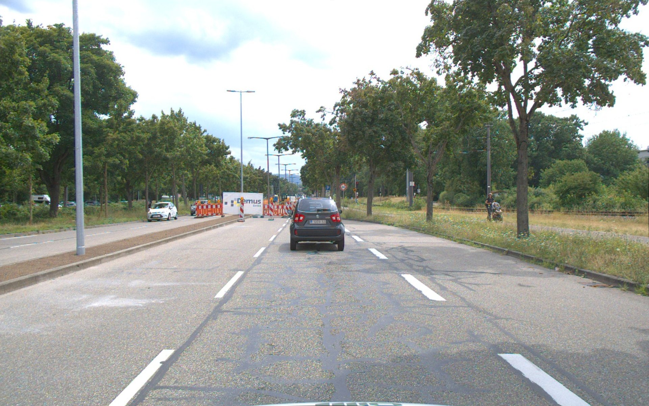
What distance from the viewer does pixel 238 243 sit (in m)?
18.9

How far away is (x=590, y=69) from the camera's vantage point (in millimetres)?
16115

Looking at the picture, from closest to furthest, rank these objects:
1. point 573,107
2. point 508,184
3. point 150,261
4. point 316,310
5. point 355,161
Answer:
1. point 316,310
2. point 150,261
3. point 573,107
4. point 355,161
5. point 508,184

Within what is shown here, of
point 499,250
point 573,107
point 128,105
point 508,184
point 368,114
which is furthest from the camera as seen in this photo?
point 508,184

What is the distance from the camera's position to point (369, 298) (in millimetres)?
8525

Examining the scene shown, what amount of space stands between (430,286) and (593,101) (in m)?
8.68

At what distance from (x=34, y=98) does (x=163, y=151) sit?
42.0ft

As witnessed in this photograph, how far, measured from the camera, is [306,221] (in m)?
15.5

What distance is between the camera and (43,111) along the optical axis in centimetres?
3575

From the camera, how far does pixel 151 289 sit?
9.29m

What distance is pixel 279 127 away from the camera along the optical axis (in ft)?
174

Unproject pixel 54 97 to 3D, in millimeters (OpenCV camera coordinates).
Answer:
(-19752, -6999, 39098)

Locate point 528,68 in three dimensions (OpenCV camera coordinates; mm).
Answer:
(6554, -4114, 17995)

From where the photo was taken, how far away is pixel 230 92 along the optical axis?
4655cm

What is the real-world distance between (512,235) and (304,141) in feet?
113

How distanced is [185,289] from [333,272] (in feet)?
11.4

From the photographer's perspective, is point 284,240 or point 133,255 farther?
point 284,240

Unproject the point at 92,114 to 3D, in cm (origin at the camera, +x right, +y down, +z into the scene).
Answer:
(-1806, -617, 4147)

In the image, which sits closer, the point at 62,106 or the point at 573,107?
the point at 573,107

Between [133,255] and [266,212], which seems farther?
[266,212]

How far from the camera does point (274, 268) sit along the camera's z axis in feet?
39.5

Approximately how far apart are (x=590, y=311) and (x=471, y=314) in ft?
5.99

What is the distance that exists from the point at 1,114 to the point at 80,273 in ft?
92.4
